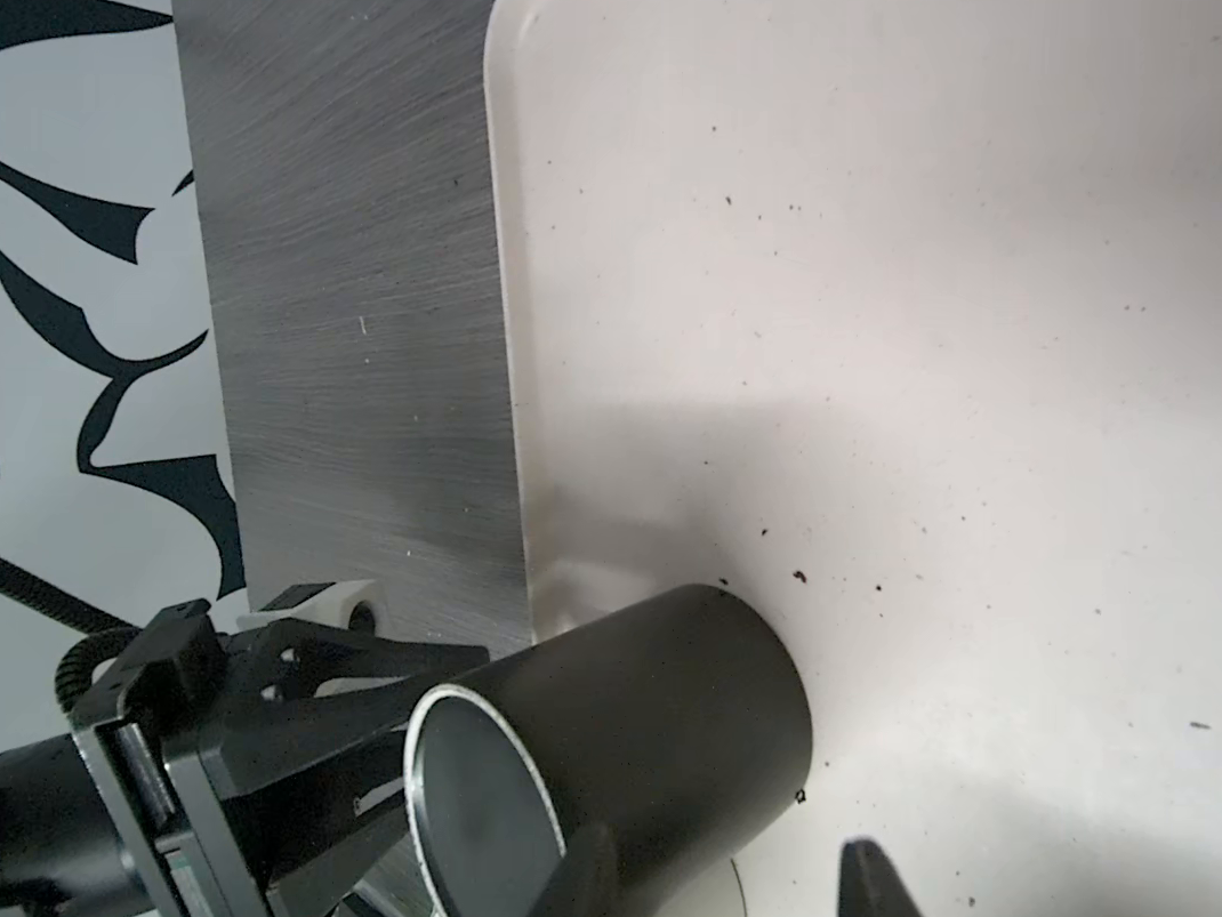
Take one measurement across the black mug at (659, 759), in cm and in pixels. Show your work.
Physical size ≈ 12.1 cm
Endpoints: (418, 860), (806, 698)
Size in the image = √((806 - 418)² + (860 - 698)²) = 420 px
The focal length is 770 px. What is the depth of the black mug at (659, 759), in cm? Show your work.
Distance = focal length × physical size / size in the image = 770 × 12.1 / 420 = 22.2 cm
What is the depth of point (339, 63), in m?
0.407
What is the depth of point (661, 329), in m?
0.272
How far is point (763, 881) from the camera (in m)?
0.269
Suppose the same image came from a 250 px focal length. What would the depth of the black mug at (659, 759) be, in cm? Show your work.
Distance = focal length × physical size / size in the image = 250 × 12.1 / 420 = 7.2 cm
